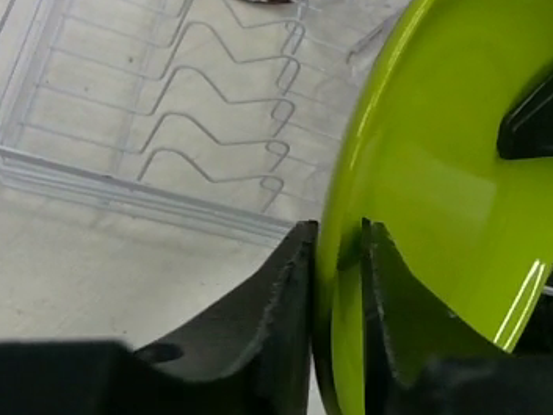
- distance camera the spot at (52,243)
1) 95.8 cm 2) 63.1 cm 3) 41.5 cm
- 3
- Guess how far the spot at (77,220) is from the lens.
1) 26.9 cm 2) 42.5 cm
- 2
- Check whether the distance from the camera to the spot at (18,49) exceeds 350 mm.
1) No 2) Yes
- 2
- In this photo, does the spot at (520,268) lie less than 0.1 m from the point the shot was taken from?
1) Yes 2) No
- 2
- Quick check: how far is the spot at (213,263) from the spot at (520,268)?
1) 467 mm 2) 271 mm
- 2
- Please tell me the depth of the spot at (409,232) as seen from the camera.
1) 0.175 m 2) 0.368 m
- 1
